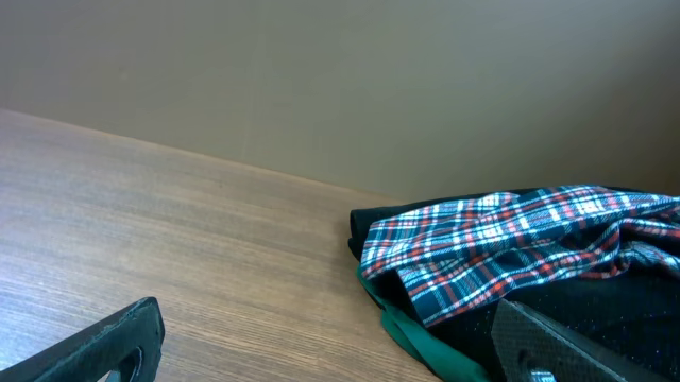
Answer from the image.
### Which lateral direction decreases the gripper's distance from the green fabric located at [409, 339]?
right

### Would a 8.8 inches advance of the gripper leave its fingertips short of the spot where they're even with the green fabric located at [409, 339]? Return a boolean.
false

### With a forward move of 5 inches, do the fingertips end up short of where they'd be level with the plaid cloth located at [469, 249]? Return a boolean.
true

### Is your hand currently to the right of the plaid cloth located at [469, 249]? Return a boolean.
false

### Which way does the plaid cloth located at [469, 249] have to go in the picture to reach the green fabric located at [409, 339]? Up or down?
down

